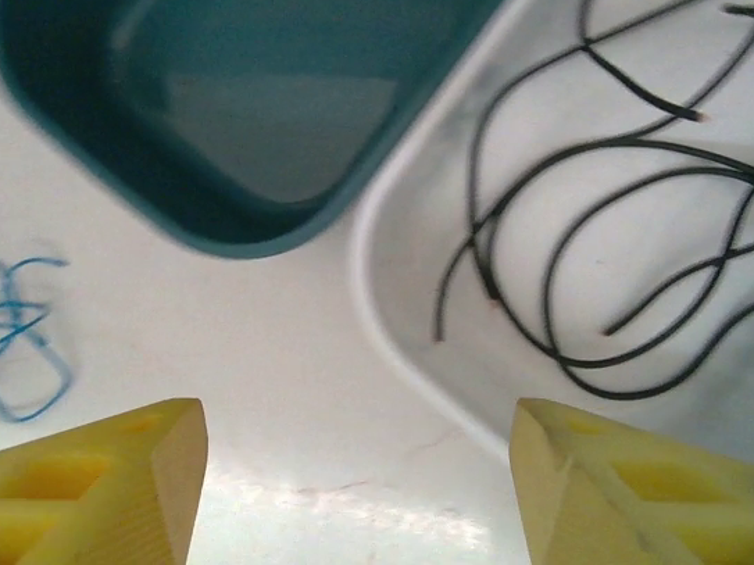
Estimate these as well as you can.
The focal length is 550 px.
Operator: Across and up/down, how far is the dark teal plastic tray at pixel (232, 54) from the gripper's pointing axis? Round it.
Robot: Left 6 centimeters / up 3 centimeters.
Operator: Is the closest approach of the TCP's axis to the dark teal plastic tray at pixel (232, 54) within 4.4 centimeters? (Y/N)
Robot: N.
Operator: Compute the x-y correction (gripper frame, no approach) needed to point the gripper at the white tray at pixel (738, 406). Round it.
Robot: Right 15 centimeters / down 9 centimeters.
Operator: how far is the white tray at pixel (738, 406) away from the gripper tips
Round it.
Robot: 20 centimeters.
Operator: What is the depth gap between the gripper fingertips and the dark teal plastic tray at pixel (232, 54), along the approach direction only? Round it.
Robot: 19 centimeters.
